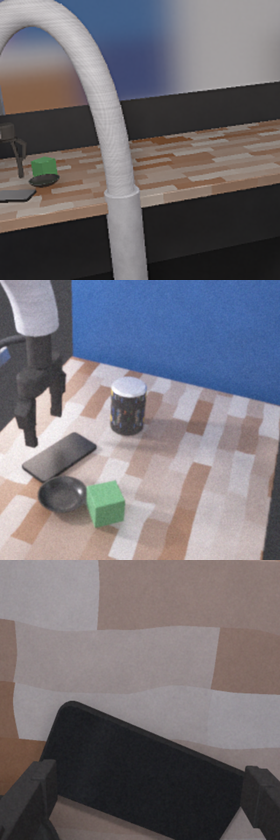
farther from lens, the phone at <141, 775> or the spot at pixel <146, 564> ... the phone at <141, 775>
the phone at <141, 775> ↔ the spot at pixel <131, 802> distance ... 23mm
the spot at pixel <152, 610> depth value ... 180mm
the spot at pixel <146, 564> → the spot at pixel <90, 659> length ... 68mm
the spot at pixel <63, 782>–the spot at pixel <57, 757> distance ... 20mm
